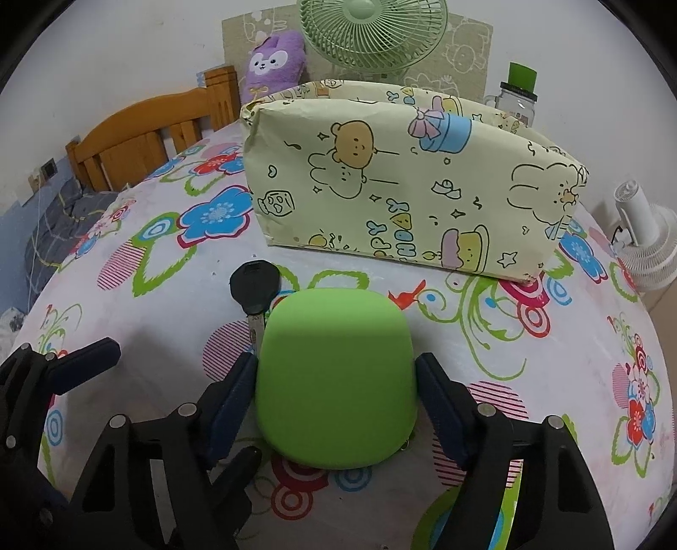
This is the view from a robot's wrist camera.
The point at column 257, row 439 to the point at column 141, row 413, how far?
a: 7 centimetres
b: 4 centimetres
a
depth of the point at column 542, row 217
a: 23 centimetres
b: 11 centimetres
b
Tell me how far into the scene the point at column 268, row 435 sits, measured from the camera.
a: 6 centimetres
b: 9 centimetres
b
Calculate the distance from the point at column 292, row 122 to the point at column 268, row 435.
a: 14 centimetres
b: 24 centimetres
a
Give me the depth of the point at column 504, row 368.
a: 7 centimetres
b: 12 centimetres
b
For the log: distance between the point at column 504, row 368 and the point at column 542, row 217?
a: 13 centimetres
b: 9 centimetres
b
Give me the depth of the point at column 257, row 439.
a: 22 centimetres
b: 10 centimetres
b
